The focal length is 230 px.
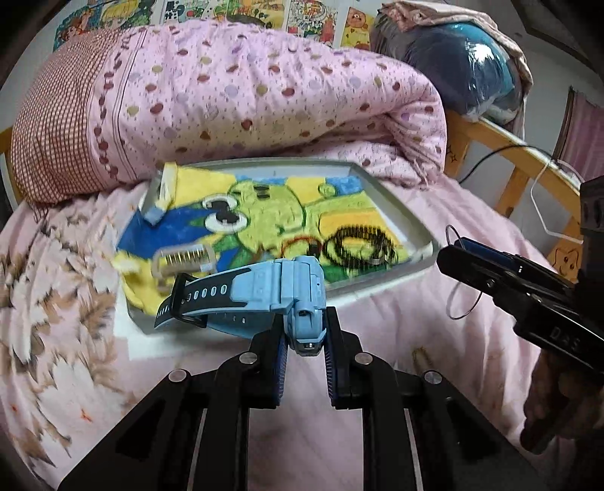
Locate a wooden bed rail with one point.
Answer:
(520, 177)

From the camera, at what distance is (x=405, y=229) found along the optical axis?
319 mm

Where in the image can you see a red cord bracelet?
(298, 246)

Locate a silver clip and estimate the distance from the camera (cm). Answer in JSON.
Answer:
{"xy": [185, 260], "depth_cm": 18.9}

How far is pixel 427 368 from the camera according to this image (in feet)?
0.577

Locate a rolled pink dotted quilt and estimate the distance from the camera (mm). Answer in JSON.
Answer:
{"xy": [245, 98], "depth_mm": 259}

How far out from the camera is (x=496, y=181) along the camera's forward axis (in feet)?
1.275

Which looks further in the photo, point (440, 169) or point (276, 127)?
point (440, 169)

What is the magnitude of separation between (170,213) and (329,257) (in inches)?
8.44

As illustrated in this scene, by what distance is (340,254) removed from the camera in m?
0.265

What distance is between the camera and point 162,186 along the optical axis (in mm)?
273

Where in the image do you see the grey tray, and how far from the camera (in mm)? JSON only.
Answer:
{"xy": [411, 226], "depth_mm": 309}

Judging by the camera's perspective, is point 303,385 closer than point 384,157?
Yes

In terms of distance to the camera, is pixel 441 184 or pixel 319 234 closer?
pixel 319 234

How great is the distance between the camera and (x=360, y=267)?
25.3cm

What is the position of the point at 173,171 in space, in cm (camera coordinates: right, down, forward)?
(-18.2, -11.7, 27.5)

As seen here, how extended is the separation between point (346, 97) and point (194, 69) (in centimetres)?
23.5

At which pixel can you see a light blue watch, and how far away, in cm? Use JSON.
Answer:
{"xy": [261, 291], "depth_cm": 9.2}

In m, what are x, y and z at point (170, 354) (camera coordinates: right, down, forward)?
(-0.108, 0.081, 0.153)

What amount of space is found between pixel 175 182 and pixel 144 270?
15.8 cm

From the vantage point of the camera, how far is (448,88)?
35.5 centimetres

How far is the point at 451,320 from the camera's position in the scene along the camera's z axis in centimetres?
21.7
